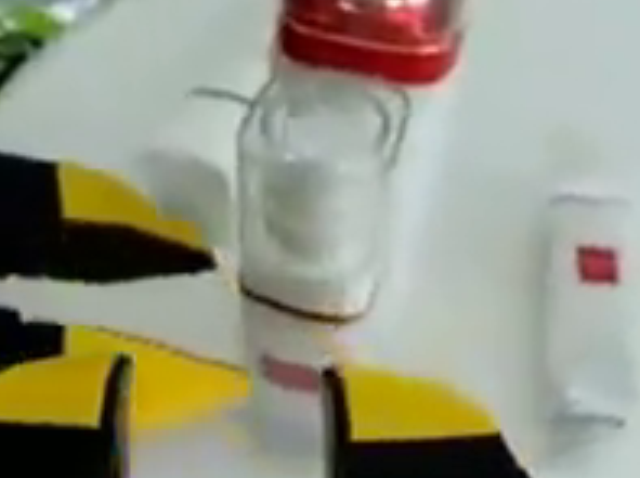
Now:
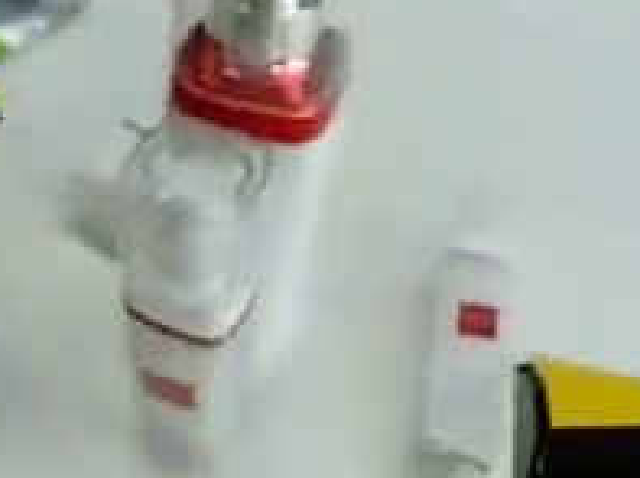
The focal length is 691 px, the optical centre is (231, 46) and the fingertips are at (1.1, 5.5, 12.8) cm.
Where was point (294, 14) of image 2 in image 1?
out of view
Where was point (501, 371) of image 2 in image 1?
[629, 321]
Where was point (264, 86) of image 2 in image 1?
[383, 21]
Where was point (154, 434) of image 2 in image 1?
[279, 423]
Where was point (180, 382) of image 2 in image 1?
[306, 365]
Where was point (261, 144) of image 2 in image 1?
[391, 87]
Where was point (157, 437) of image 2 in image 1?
[277, 428]
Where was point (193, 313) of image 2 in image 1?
[322, 289]
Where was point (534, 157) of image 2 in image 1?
[622, 91]
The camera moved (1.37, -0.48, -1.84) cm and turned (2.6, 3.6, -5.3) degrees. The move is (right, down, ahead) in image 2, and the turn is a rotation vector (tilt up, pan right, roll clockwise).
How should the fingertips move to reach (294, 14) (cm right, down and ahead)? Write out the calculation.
In image 1: out of view, so can't triangulate
Estimated depth ≈ 14.4 cm
Right of the camera = (x − centre x) × depth / focal length = (294 − 231) × 14.4 / 691 = 1.3 cm
Down from the camera = (y − centre y) × depth / focal length = (14 − 46) × 14.4 / 691 = -0.7 cm
From the fingertips = (right, down, depth) − fingertips = (1.3, -0.7, 14.4) − (1.1, 5.5, 12.8) = (0.2, -6.2, 1.6) cm
Between the fingers? no
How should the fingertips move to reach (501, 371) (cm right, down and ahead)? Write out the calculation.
In image 1: (629, 321)
Lens distortion: too large to triangulate
Estimated depth ≈ 19.5 cm
Right of the camera ≈ 8.8 cm
Down from the camera ≈ 10.6 cm
From the fingertips = (right, down, depth) − fingertips = (8.8, 10.6, 19.5) − (1.1, 5.5, 12.8) = (7.7, 5.1, 6.7) cm
Between the fingers? no
